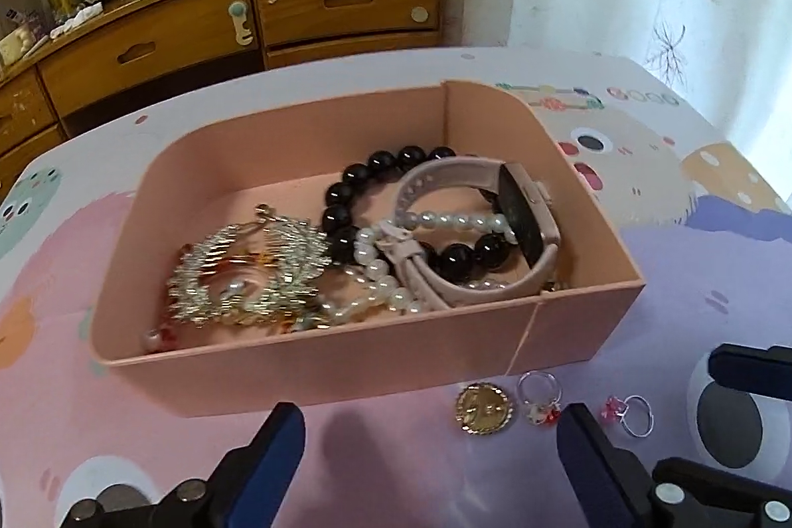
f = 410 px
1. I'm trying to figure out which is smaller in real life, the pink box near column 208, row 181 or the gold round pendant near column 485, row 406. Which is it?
the gold round pendant
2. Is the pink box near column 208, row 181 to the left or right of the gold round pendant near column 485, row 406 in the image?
left
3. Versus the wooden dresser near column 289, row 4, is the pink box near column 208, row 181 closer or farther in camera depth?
closer
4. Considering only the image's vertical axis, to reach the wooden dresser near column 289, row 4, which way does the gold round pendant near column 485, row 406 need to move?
up
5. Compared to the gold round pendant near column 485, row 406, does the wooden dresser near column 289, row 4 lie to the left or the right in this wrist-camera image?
left
